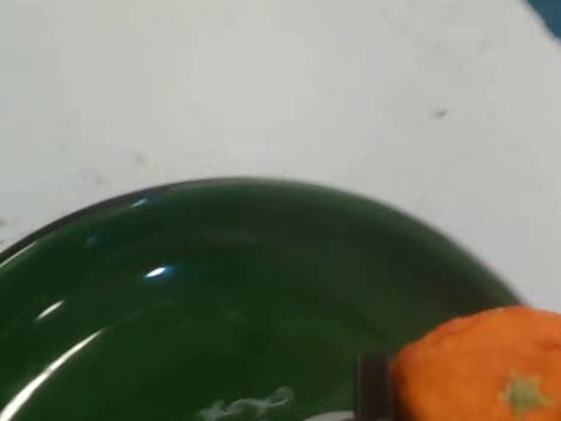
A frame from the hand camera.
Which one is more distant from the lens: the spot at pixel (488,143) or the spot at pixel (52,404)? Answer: The spot at pixel (488,143) is further.
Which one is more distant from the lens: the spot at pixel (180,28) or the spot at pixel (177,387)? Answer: The spot at pixel (180,28) is further.
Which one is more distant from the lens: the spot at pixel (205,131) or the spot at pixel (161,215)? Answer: The spot at pixel (205,131) is further.
